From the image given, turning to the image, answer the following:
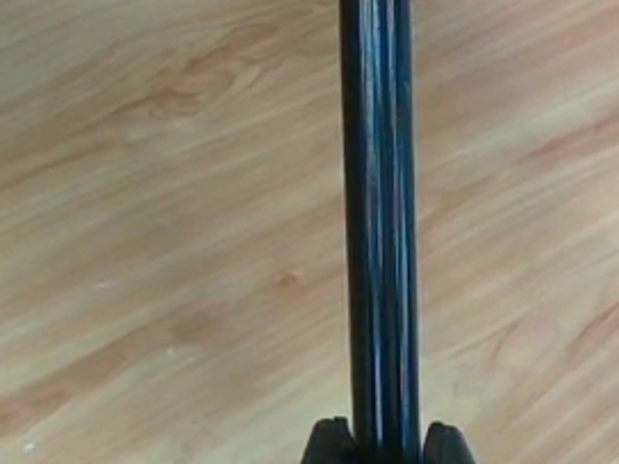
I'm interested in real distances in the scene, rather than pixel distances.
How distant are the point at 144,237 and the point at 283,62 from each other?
118 millimetres

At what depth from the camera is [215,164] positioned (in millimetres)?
466

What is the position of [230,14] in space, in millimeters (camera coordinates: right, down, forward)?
(-37, -105, 499)

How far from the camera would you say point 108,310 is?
42.7 centimetres

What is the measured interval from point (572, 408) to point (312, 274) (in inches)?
5.66

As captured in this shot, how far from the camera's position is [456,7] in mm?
543

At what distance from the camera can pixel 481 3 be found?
21.60 inches

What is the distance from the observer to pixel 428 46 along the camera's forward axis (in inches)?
20.77

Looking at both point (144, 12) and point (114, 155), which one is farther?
point (144, 12)

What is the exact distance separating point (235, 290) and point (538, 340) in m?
0.152

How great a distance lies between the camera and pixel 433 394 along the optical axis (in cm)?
45.1

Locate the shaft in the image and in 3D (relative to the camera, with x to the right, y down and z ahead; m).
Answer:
[376,114], at (0.008, -0.013, 0.110)

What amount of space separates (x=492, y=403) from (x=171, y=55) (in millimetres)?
224

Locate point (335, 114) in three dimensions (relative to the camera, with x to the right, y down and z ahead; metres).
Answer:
(0.014, -0.057, 0.495)

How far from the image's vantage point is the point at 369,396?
115 millimetres

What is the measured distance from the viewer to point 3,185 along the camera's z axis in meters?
0.435
